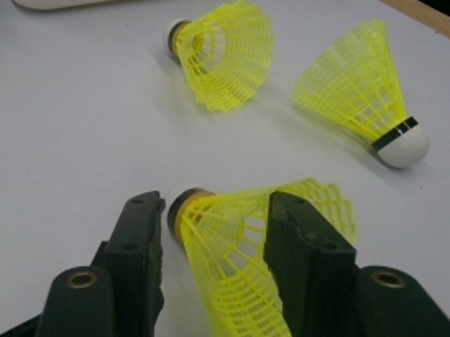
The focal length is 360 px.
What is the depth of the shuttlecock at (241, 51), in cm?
23.0
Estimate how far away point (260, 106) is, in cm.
24.3
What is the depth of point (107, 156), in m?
0.205
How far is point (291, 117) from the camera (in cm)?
23.8
